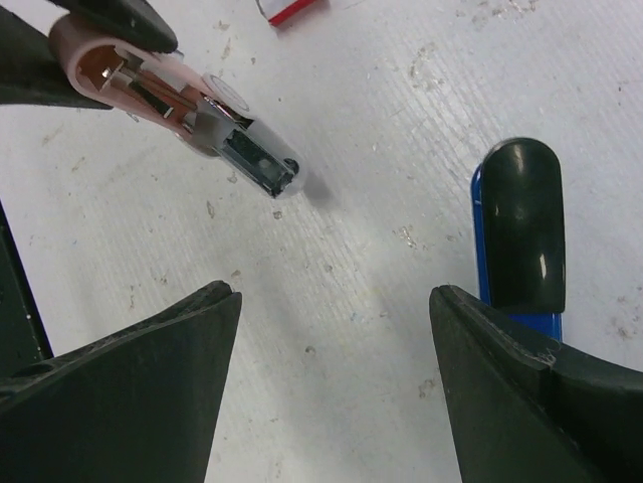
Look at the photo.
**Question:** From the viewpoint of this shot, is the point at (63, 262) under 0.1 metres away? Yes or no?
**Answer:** no

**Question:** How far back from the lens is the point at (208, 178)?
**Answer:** 0.269 metres

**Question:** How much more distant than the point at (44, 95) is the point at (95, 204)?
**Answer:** 0.171 metres

